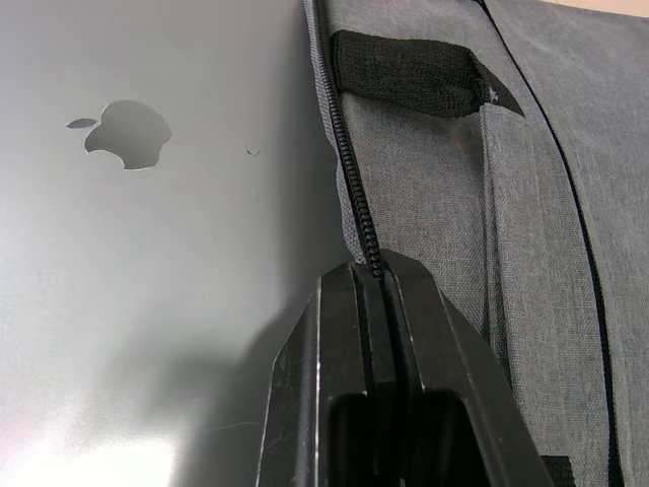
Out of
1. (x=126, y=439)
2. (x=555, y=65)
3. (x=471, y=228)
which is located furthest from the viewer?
(x=555, y=65)

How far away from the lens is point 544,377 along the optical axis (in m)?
0.091

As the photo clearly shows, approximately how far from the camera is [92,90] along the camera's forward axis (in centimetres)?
12.4

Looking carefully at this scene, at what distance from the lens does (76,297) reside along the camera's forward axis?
0.093m

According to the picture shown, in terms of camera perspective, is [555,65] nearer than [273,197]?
No

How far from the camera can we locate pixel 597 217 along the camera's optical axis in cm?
12.9

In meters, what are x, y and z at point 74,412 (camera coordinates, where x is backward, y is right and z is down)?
(-0.084, -0.053, 0.036)

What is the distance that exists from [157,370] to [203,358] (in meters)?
0.010

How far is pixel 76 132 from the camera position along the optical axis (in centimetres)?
11.5

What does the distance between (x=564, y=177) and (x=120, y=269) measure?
0.456 ft

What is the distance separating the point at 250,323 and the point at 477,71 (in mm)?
108

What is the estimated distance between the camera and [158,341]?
0.092 m

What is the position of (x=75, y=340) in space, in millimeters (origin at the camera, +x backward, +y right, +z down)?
(-89, -56, 23)

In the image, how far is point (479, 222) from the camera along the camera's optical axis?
0.360 ft

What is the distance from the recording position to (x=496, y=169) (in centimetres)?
11.7

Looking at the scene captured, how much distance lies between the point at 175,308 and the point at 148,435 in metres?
0.028

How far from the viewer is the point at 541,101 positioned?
156 mm

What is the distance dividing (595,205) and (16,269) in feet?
0.554

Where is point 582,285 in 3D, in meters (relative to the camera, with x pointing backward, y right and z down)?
(-0.112, 0.073, 0.013)

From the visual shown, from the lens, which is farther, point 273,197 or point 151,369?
point 273,197

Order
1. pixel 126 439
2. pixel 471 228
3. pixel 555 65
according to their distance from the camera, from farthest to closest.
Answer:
pixel 555 65 > pixel 471 228 > pixel 126 439
